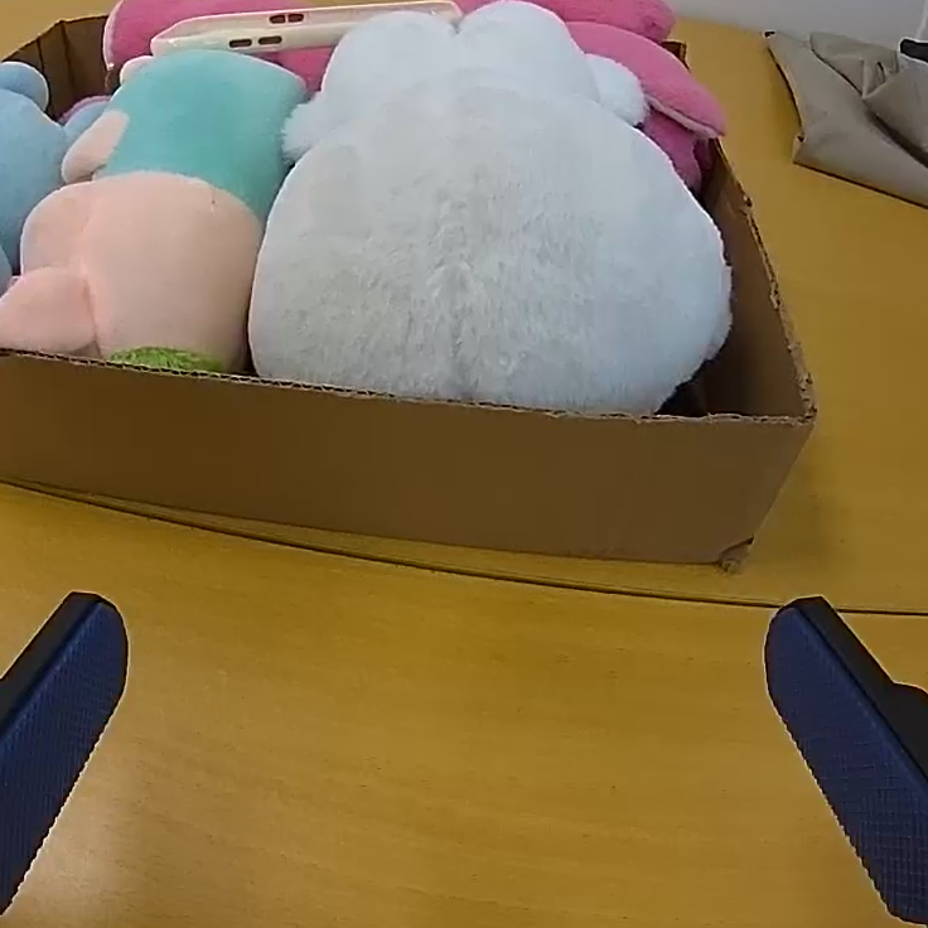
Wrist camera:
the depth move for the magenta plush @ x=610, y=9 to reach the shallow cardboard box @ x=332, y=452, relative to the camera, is closer
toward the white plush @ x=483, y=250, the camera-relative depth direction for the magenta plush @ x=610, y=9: closer
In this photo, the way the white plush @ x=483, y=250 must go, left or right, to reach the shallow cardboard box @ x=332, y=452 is left.
